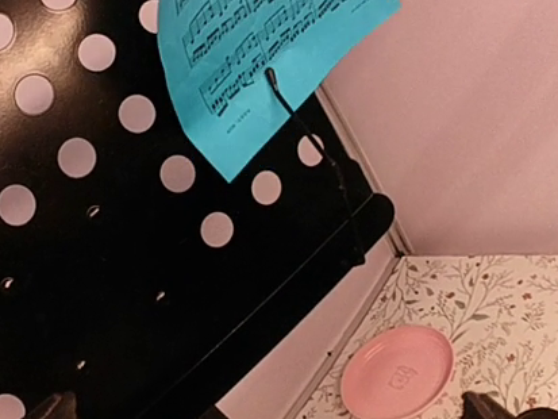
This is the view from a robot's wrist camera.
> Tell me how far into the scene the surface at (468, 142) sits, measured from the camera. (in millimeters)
767
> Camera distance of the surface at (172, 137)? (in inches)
10.4
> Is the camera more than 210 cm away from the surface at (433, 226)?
No
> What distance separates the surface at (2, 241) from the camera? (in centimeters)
21.6
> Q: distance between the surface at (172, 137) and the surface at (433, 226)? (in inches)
31.1
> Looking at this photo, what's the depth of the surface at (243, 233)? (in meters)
0.291
